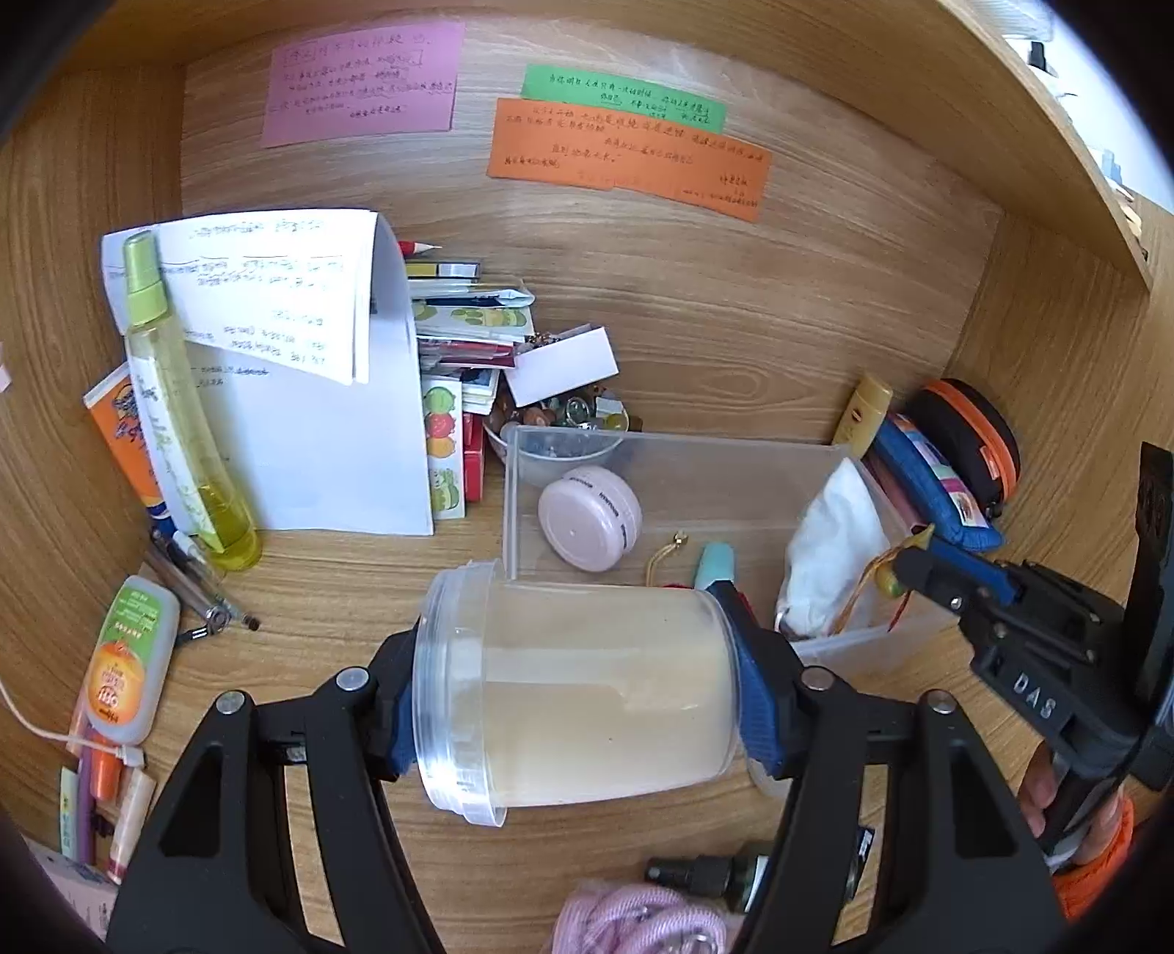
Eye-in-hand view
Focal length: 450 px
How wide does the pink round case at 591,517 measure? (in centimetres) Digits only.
6.1
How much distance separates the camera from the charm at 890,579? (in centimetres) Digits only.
16.9
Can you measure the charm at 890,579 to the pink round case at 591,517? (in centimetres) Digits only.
15.8
